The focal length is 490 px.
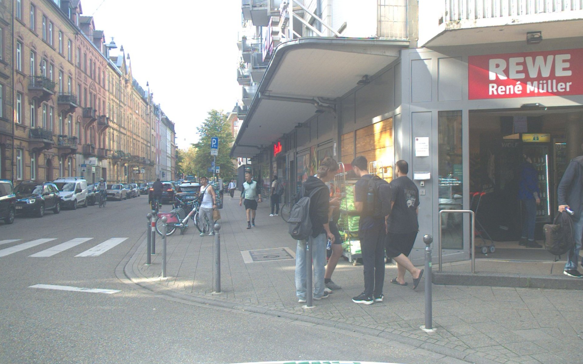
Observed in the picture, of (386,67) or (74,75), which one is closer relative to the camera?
(386,67)

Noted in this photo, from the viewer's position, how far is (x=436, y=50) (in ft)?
26.2

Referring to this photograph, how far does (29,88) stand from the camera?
35.5 m

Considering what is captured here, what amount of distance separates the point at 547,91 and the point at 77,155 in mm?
43256

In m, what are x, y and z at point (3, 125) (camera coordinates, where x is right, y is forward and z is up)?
(-18.13, 31.11, 3.43)

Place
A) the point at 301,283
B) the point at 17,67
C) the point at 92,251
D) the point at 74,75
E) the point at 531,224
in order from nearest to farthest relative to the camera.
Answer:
the point at 301,283 → the point at 531,224 → the point at 92,251 → the point at 17,67 → the point at 74,75

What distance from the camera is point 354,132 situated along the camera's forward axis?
36.6 ft

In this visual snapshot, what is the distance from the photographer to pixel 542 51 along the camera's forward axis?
24.9 feet

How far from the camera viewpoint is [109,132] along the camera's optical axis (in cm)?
6139

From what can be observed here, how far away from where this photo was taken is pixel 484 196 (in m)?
10.3

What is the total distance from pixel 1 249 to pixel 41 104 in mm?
29096

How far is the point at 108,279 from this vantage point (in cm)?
821

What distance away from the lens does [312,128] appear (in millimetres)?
16184

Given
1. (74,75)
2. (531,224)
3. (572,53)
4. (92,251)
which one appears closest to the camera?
(572,53)

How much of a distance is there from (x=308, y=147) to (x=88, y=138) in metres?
40.9

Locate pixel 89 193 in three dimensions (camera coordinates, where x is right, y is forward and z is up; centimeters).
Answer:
(-1359, 3313, -73)

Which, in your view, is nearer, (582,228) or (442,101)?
(582,228)

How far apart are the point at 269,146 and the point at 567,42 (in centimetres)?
2280

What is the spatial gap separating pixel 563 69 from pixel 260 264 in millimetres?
5930

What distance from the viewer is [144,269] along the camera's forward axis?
905cm

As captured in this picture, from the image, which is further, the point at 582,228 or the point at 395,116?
the point at 395,116

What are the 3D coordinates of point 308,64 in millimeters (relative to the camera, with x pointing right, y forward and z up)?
(303, 9001, 2067)

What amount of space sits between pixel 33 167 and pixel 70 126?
804 cm
